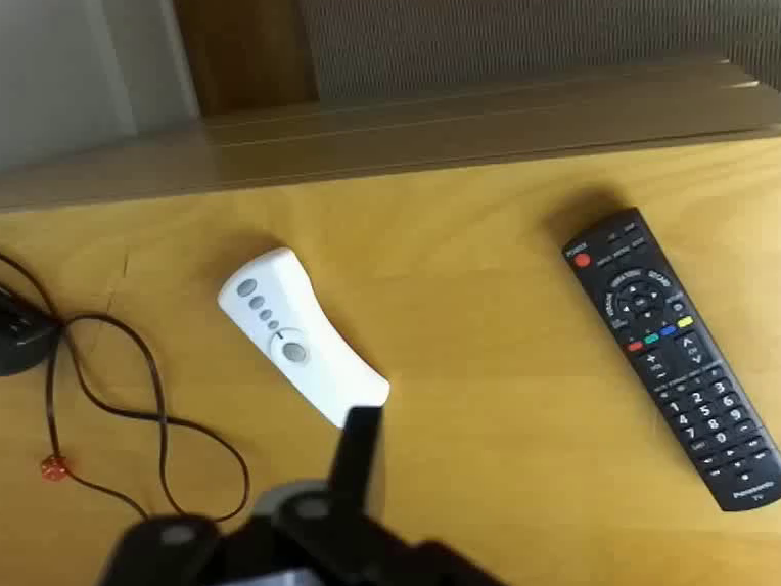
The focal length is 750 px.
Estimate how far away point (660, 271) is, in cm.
43.4
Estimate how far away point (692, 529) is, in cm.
52.6
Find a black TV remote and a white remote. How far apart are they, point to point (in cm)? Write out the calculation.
Black TV remote: pixel (675, 357), depth ≈ 45.5 cm
White remote: pixel (308, 337), depth ≈ 49.3 cm
Difference in the image plane ≈ 23.0 cm
Depth difference = 49.3 − 45.5 = 3.8 cm
Straight-line distance = √(difference in the image plane² + depth difference²) = √(23.0² + 3.8²) = 23.3 cm
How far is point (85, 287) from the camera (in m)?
0.558
